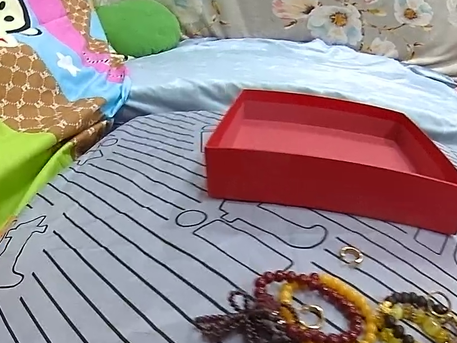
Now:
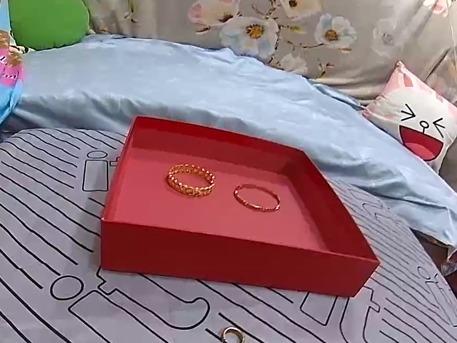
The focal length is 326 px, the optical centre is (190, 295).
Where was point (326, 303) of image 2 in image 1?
[439, 237]
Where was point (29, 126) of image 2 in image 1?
[142, 114]
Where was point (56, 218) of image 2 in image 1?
[177, 171]
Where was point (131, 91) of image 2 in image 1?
[234, 77]
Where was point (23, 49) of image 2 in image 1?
[123, 57]
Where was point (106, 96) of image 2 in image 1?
[210, 82]
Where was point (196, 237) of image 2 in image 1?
[307, 163]
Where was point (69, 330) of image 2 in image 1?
[193, 248]
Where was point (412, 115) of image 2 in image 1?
out of view
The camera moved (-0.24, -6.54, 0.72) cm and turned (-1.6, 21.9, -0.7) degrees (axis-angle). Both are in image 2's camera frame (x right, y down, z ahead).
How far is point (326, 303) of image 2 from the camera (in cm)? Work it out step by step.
Match in image 1: (439, 237)
Lens distortion: too large to triangulate
Depth ~ 28.5 cm
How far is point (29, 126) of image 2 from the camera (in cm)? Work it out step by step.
Match in image 1: (142, 114)
Lens distortion: too large to triangulate
Depth ~ 45.5 cm
